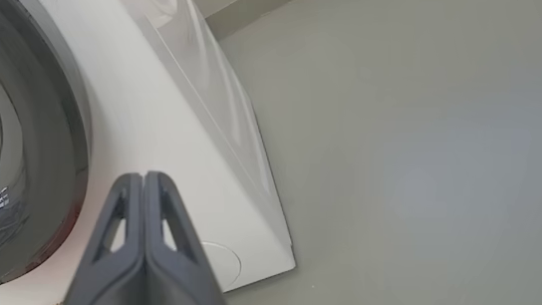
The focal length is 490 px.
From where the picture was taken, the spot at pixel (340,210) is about 66.8 centimetres away.
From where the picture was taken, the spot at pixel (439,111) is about 72.4 centimetres away.
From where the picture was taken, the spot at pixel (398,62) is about 83.2 centimetres away.
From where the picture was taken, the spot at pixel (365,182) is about 68.4 centimetres away.
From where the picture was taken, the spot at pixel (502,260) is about 55.0 centimetres away.
